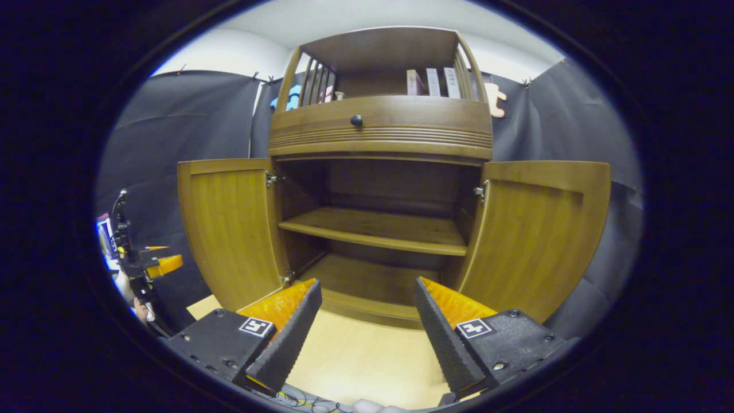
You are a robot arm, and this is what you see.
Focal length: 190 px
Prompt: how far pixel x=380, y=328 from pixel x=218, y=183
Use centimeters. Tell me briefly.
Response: roughly 63.1 cm

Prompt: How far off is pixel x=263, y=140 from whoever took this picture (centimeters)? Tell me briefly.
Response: Roughly 87.4 cm from the viewpoint.

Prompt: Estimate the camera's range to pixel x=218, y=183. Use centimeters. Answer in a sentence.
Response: The depth is 28.4 cm.

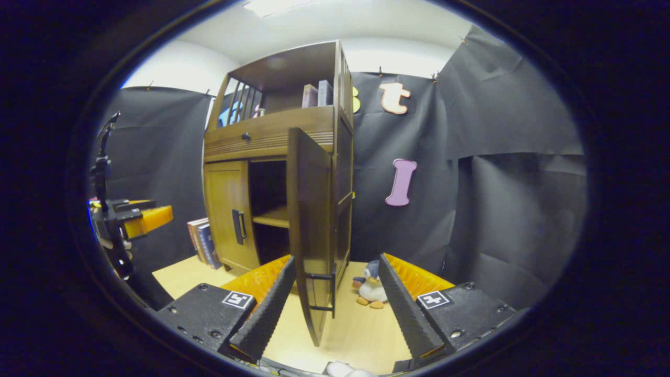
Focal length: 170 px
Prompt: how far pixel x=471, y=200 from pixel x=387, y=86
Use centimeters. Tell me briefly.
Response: roughly 27.6 cm

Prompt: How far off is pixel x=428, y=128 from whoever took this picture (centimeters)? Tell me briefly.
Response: Roughly 23.5 cm from the viewpoint.

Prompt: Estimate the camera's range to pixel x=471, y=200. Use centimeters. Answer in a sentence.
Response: The depth is 18.3 cm.

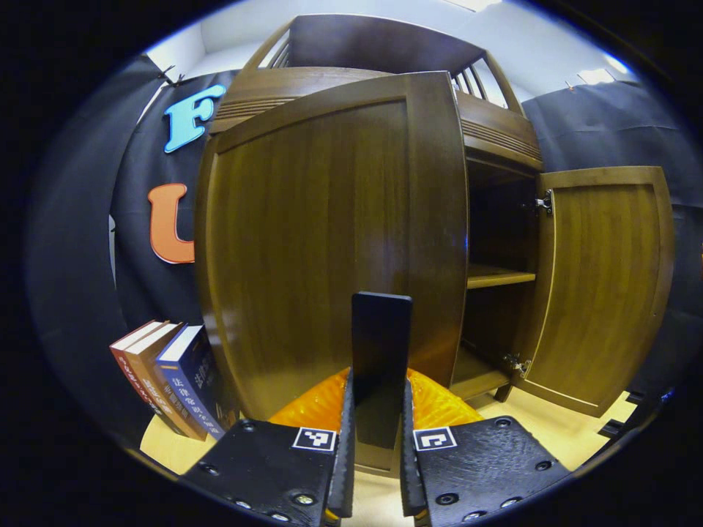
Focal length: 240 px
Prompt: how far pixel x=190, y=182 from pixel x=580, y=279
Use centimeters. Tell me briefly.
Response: roughly 98.8 cm

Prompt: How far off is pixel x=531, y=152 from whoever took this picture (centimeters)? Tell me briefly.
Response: Roughly 28.4 cm from the viewpoint.

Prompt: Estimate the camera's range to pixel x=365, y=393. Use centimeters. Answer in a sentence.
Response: The depth is 11.0 cm.

